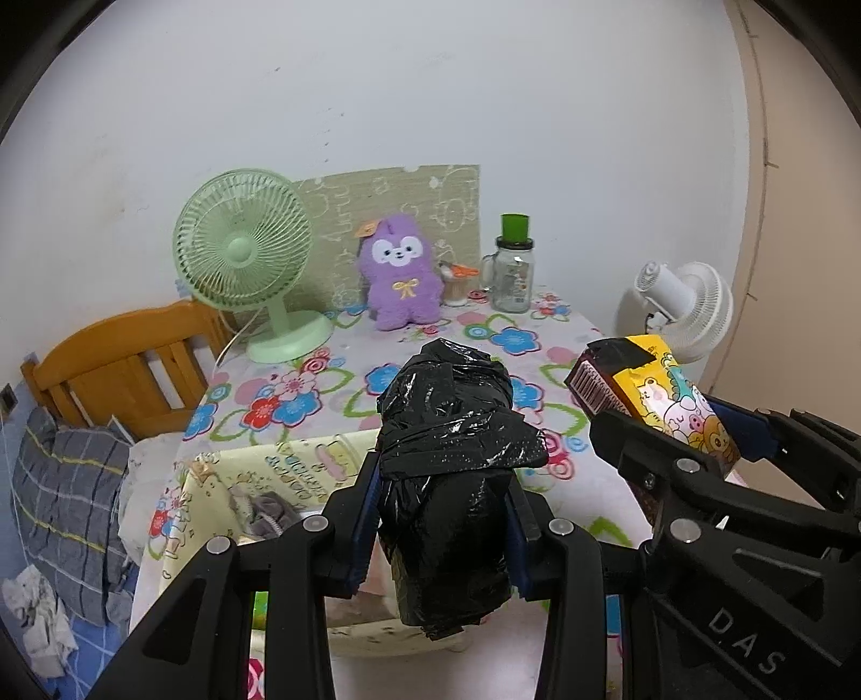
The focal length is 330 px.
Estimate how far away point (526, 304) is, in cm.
61.1
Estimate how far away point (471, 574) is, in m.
0.087
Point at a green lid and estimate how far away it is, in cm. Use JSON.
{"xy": [515, 224], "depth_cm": 53.3}
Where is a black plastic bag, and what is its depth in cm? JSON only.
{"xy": [452, 438], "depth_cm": 10.2}
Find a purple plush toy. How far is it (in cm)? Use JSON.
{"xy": [399, 268], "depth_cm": 55.6}
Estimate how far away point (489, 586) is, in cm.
9.0
